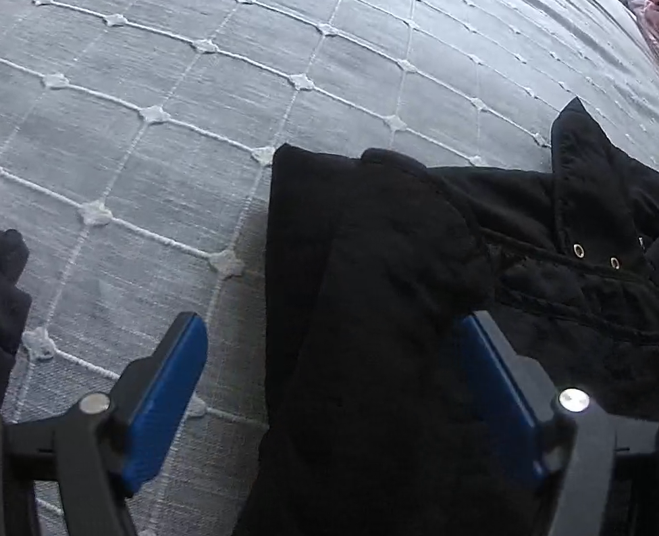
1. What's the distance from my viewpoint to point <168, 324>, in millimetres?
Approximately 180 mm.
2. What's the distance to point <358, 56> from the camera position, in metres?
Around 0.292 m.
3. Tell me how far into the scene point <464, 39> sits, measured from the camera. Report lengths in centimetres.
It's roughly 35.7 cm from the lens.
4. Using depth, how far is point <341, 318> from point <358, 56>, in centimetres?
It's about 23.4 cm.
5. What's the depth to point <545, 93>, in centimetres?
36.9 cm from the camera.
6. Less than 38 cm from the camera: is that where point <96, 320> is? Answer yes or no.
yes
